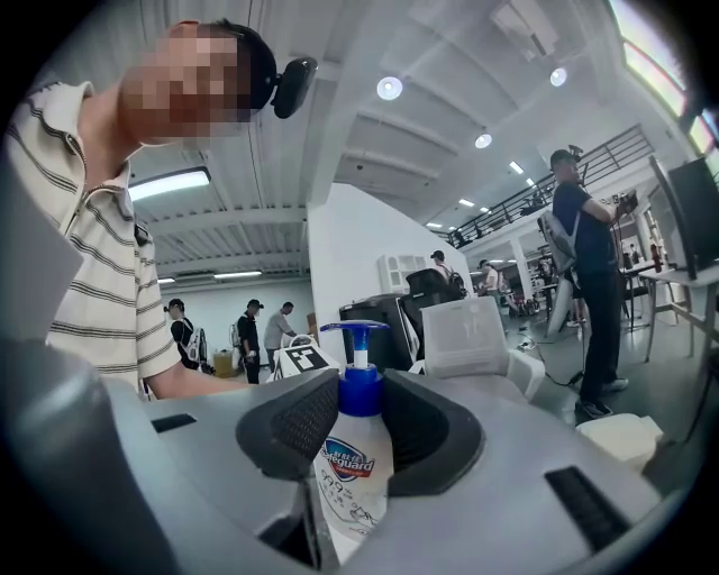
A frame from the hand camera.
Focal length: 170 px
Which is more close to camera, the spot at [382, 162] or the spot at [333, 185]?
The spot at [333, 185]
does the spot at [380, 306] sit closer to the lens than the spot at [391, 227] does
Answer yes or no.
Yes
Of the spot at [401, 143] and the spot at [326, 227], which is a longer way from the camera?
The spot at [401, 143]
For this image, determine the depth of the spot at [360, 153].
4.31 m
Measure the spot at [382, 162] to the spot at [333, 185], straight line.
2.76 m
